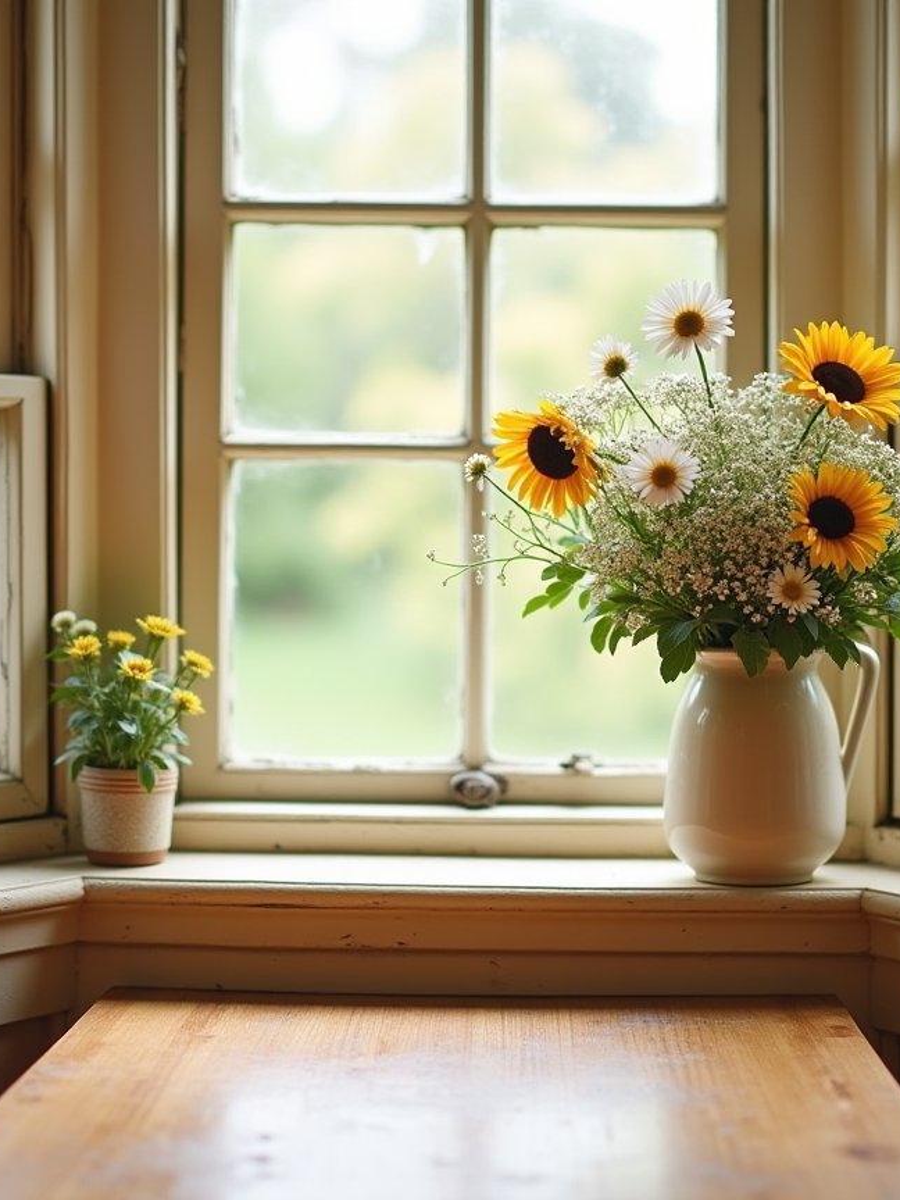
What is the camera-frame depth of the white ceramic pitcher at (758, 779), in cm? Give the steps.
Edges: (773, 654), (773, 885)
Physical size across the line of sight ≈ 28.3 cm
Size in the image = 885 − 654 = 231 px
Focal length ≈ 1710 px
Distance = focal length × physical size ÷ size in the image = 1710 × 28.3 ÷ 231 = 209.5 cm
